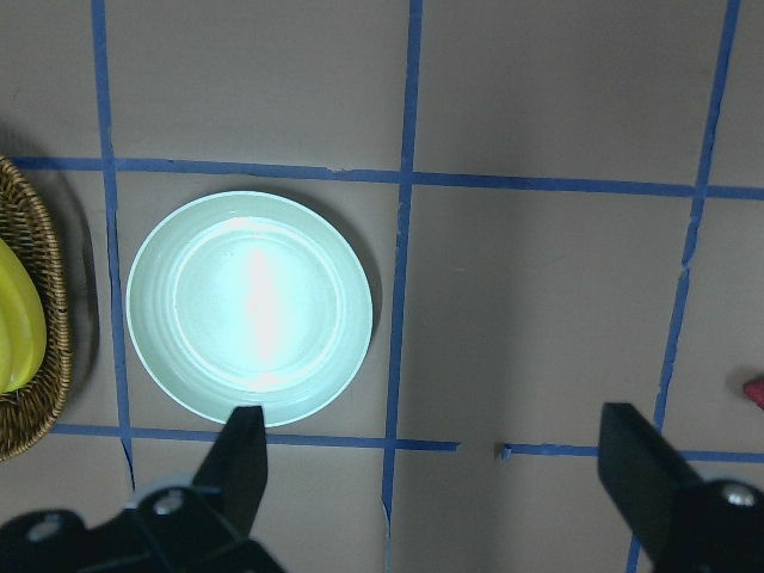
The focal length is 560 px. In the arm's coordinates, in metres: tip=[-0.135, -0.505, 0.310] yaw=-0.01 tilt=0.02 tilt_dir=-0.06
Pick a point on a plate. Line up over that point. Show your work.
Plate: pixel (251, 297)
Going straight down, the gripper lands at: (406, 254)
Gap right in the picture: about -0.130 m
Gap up in the picture: about -0.033 m
Picture right, in the arm's axes = (cos(yaw), sin(yaw)) = (cos(-0.01), sin(-0.01)) = (1.000, -0.010)
Picture up, in the arm's axes = (-sin(yaw), cos(yaw)) = (0.010, 1.000)
Move = gap right * picture right + gap up * picture up = -0.130 * (1.000, -0.010) + (-0.033) * (0.010, 1.000) = (-0.130, -0.032) m
Target = tip + move = (-0.135, -0.505) + (-0.130, -0.032) = (-0.265, -0.537) m
Distance to move = sqrt((-0.130)^2 + (-0.032)^2) = 0.134 m
Lined up already (within 0.02 m)? 0.134 >= 0.02, so no
